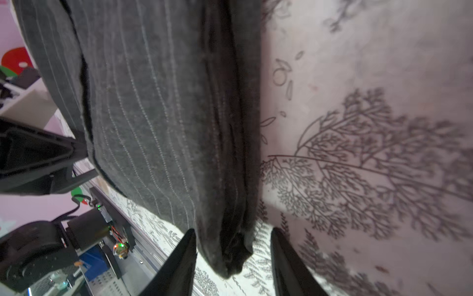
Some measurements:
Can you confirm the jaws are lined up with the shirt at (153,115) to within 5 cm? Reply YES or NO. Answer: NO
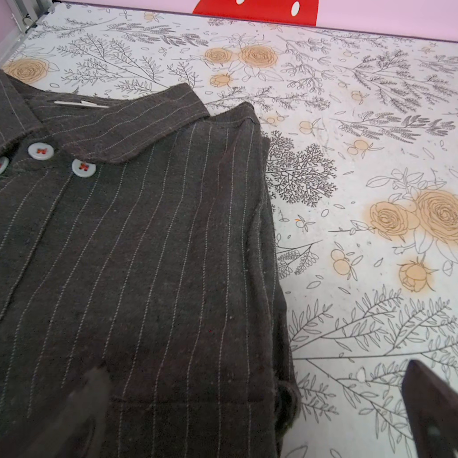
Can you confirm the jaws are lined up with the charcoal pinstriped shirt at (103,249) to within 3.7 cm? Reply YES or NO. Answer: NO
